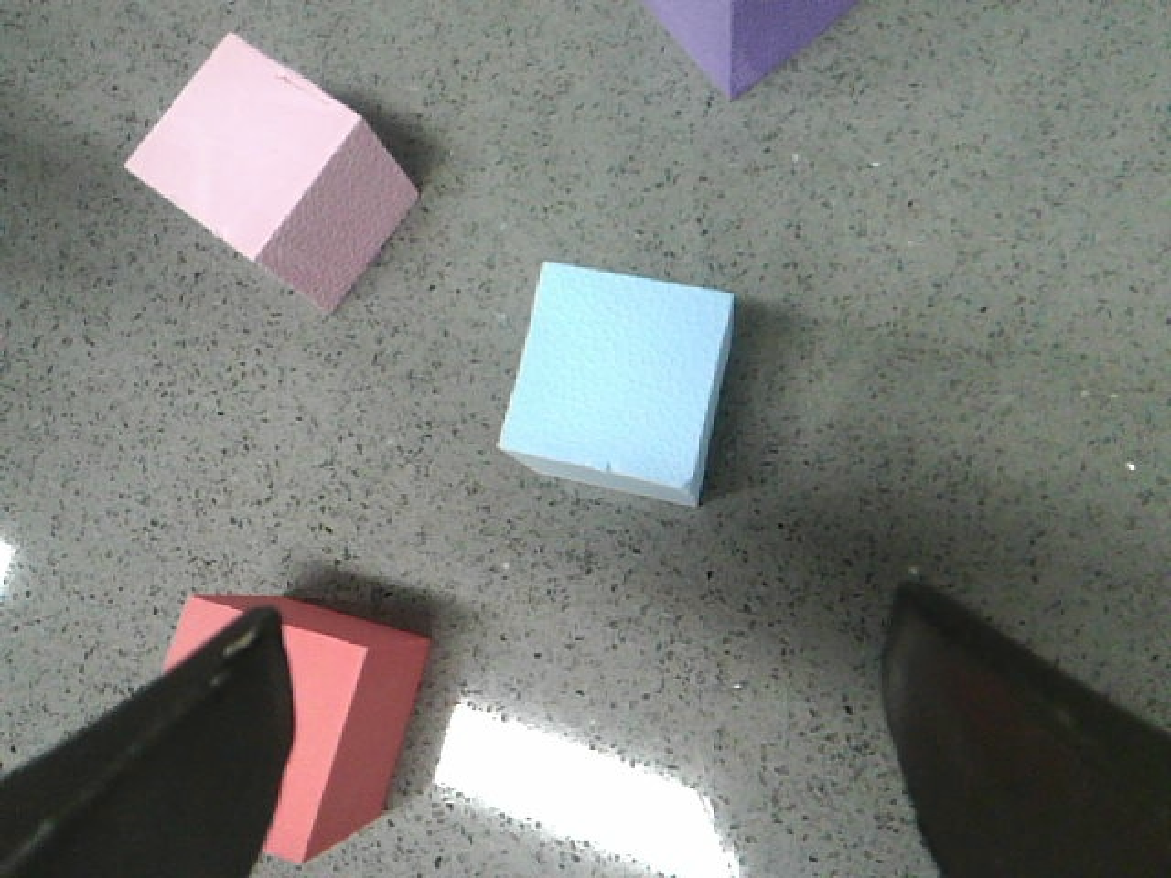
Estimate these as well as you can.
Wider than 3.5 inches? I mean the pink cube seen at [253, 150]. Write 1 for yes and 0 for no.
0
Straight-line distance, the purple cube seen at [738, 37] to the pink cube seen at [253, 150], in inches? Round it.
~7 inches
